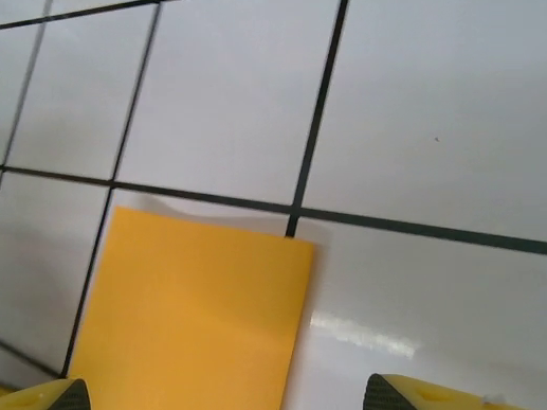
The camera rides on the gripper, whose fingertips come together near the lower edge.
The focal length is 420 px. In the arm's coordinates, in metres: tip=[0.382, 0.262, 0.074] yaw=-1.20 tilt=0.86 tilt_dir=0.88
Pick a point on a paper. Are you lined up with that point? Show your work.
Paper: at (198, 348)
Where the gripper would land if lowered straight down: (315, 381)
Error right in the image ≈ -0.047 m
Error up in the image ≈ 0.013 m
Image right, in the arm's axes = (cos(yaw), sin(yaw)) = (cos(-1.20), sin(-1.20)) = (0.362, -0.932)
Image up, in the arm's axes = (-sin(yaw), cos(yaw)) = (0.932, 0.362)
Move = error right × image right + error up × image up = -0.047 × (0.362, -0.932) + 0.013 × (0.932, 0.362) = (-0.005, 0.049) m
Target = tip + move = (0.382, 0.262) + (-0.005, 0.049) = (0.377, 0.311) m
Distance to move = √((-0.005)² + 0.049²) = 0.049 m
Lined up (within 0.02 m)? 0.049 ≥ 0.02, so no
